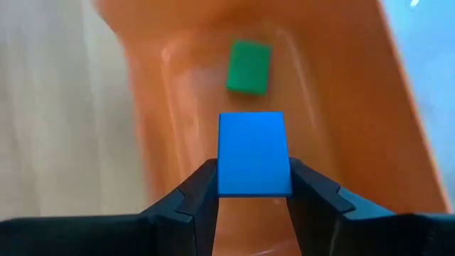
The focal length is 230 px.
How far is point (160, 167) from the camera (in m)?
0.152
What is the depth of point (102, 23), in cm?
18.7
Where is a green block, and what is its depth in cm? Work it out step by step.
Position in the image: (250, 53)
Edge pixels: (245, 92), (253, 41)
Span in the image = √((253 − 245)² + (92 − 41)²) = 52 px
True span ≈ 3.8 cm
Depth = focal length × true span / span in the image = 230 × 3.8 / 52 = 16.8 cm
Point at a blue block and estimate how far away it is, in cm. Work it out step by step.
Position in the image: (253, 155)
Edge pixels: (254, 112), (254, 196)
Span in the image = 196 − 112 = 84 px
True span ≈ 3.7 cm
Depth = focal length × true span / span in the image = 230 × 3.7 / 84 = 10.1 cm
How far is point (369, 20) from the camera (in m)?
0.121
